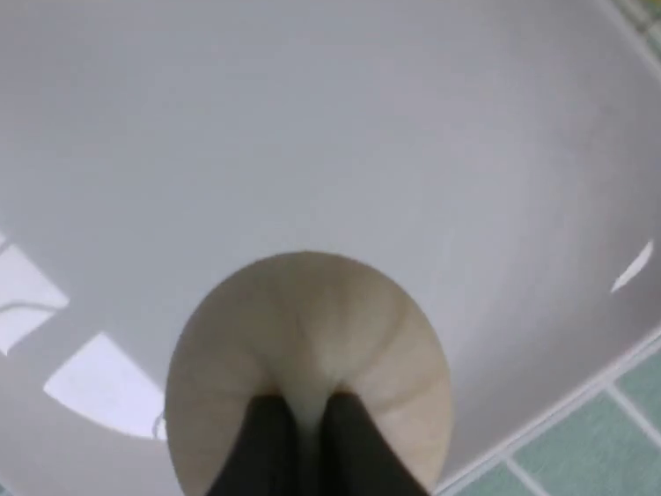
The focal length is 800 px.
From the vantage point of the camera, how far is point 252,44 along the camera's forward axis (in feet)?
0.793

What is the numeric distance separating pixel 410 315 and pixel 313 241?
130 mm

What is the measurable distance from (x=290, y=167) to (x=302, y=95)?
0.022 metres

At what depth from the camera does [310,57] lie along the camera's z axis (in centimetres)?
24.1

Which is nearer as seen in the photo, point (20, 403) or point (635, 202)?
point (635, 202)

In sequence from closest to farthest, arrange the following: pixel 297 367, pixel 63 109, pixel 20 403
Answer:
pixel 297 367
pixel 63 109
pixel 20 403

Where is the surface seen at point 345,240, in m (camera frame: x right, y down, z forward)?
(0.005, -0.002, 0.249)

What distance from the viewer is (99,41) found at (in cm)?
24.6

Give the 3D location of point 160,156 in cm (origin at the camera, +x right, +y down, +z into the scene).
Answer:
(-5.4, -2.9, 25.1)

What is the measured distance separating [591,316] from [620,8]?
0.090 meters

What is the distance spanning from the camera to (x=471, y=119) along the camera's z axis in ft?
0.781

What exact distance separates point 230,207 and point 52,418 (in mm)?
101

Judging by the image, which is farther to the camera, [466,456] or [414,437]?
[466,456]

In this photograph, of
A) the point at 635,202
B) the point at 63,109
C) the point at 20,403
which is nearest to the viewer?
the point at 635,202

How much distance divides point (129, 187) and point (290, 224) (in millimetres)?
53

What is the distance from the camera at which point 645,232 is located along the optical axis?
23.5cm

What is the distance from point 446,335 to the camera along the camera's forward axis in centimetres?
25.1

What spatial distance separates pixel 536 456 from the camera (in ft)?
0.858

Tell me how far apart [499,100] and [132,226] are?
12.0 centimetres

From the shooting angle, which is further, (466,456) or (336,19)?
(466,456)

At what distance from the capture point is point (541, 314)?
0.816ft

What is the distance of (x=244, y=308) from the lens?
11.6 cm

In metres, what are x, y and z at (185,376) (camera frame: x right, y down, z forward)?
(-0.022, 0.019, 0.119)
